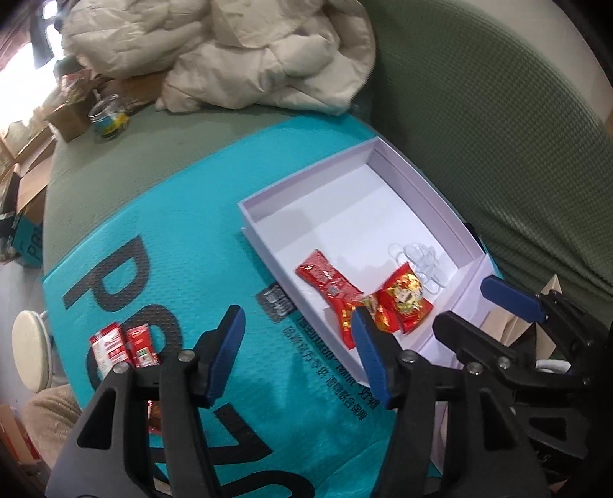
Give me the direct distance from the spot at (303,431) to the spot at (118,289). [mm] 270 mm.
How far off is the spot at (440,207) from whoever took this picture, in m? 0.272 m.
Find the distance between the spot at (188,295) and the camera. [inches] 9.3 in.
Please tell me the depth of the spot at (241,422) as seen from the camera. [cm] 18.1 cm.
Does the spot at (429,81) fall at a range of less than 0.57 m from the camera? Yes.
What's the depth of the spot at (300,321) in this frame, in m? 0.240 m.
